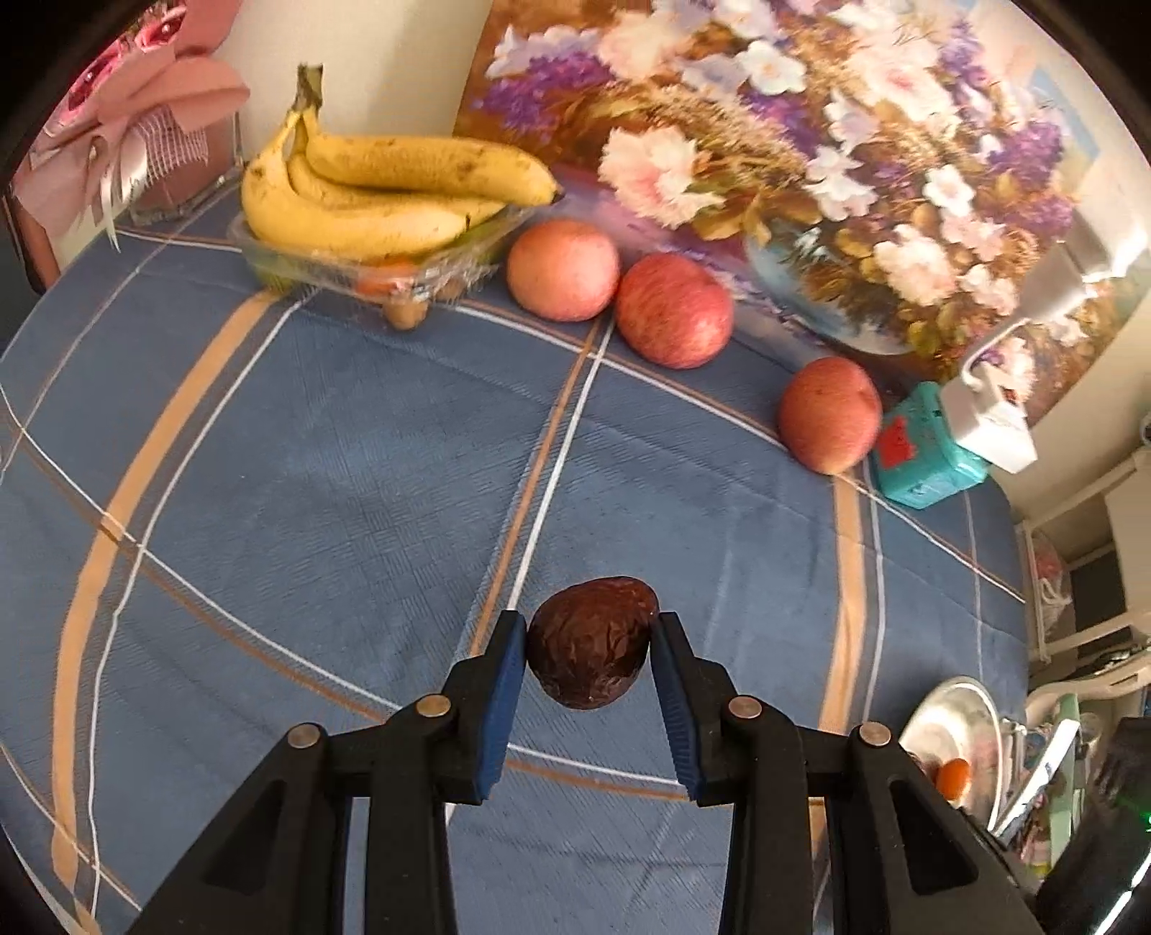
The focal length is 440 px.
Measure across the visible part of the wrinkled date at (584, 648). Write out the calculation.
Actual size ≈ 3.8 cm
Edge pixels: (569, 707), (604, 578)
Size in pixels = √((604 − 569)² + (707 − 578)²) = 134 px
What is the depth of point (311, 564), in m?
0.177
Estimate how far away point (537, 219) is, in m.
0.258
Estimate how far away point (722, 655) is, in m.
0.213
